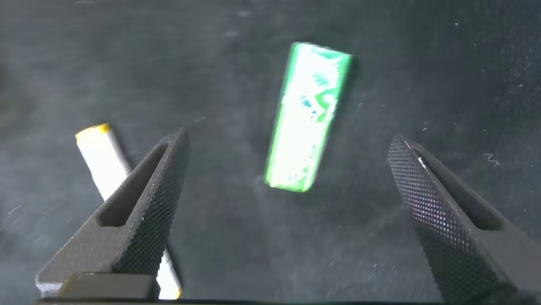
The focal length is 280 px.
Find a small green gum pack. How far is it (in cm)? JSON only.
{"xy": [308, 115], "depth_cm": 14.4}
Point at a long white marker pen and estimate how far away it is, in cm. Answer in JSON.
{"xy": [106, 161], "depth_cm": 17.9}
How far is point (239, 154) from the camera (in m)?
0.18
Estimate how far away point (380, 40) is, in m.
0.14
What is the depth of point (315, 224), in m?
0.19
